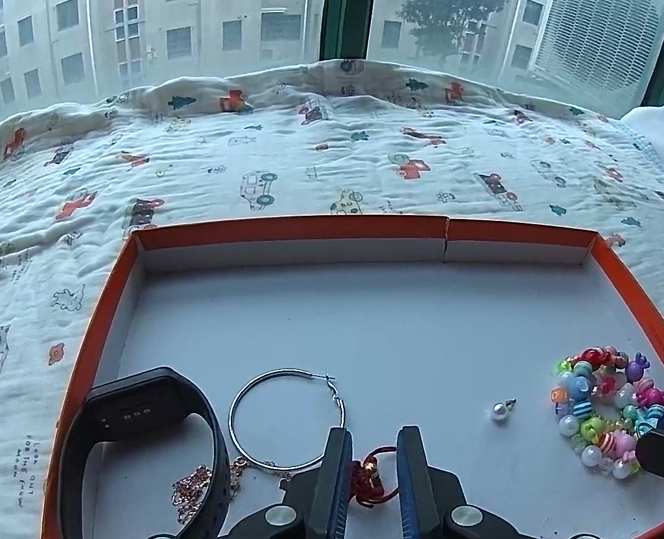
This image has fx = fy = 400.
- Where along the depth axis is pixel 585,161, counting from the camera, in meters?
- 0.413 m or so.
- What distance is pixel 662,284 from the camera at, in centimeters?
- Estimated at 25.1 cm.
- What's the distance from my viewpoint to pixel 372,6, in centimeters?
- It's about 41.9 cm away.
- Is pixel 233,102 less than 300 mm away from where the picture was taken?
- No.
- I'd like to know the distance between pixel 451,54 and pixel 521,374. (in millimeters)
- Around 482 mm, point to point.
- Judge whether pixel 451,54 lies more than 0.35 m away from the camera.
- Yes.
